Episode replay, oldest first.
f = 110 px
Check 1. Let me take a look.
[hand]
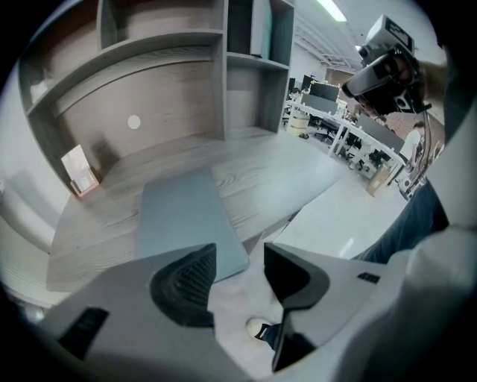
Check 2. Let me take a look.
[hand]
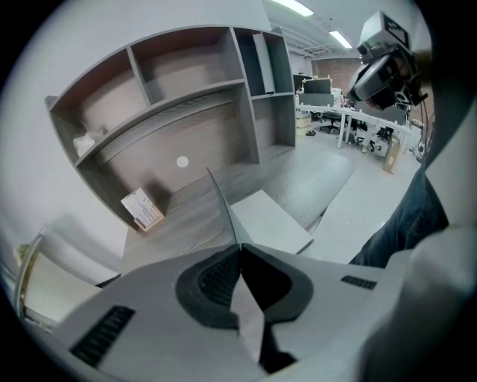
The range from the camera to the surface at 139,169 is 36.4 cm.
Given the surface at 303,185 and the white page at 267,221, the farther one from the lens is the surface at 303,185.
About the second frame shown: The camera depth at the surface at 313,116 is 336.4 cm.
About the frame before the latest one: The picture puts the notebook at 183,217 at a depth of 17.1 cm.
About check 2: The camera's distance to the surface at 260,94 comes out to 39.7 cm.
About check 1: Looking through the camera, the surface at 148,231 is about 14.9 cm away.
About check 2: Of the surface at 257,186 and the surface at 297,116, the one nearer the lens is the surface at 257,186.
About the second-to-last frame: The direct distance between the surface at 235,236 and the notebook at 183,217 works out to 9.0 cm.
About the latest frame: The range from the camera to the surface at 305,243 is 21.4 cm.
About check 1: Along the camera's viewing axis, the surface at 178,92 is 28.8 cm out.
